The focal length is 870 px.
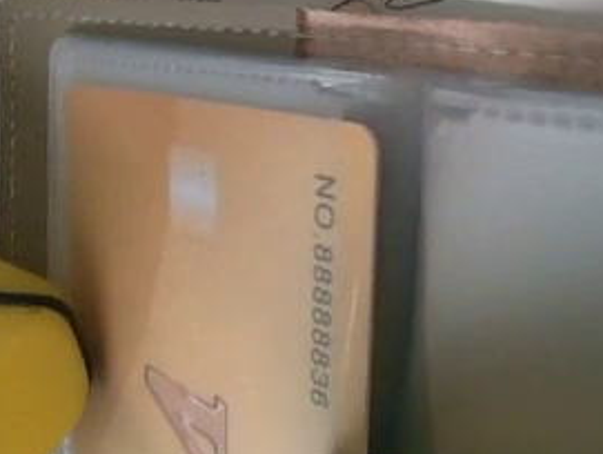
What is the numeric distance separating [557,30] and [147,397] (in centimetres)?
6.7

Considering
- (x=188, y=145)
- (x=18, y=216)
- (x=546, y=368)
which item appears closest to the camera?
(x=546, y=368)

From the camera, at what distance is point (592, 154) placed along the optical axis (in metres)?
0.071

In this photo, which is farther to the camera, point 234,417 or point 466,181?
point 234,417

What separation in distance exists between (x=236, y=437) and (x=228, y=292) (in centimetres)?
1.7

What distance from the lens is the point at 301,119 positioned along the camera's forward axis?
0.288 ft

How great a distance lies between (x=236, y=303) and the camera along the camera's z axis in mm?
97

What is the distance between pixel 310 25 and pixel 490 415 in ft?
0.162

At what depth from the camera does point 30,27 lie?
0.444 feet

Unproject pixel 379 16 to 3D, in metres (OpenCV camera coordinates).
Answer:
(0.009, -0.024, 0.097)

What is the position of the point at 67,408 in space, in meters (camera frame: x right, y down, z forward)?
(-0.031, 0.024, 0.116)

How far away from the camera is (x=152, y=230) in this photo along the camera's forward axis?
106 millimetres

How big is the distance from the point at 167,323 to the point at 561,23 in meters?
0.057

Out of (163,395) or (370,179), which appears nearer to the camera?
(370,179)

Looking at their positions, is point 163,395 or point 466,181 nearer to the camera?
point 466,181

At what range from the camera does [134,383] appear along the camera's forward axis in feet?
0.373

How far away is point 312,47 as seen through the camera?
0.101 meters

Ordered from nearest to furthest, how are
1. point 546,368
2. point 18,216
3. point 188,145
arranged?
1. point 546,368
2. point 188,145
3. point 18,216

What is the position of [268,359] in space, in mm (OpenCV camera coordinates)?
(-4, 14, 95)

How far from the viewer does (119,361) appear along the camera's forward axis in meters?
0.116

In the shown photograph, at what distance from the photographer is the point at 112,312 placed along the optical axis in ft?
0.380

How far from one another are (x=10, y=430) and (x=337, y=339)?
47 millimetres
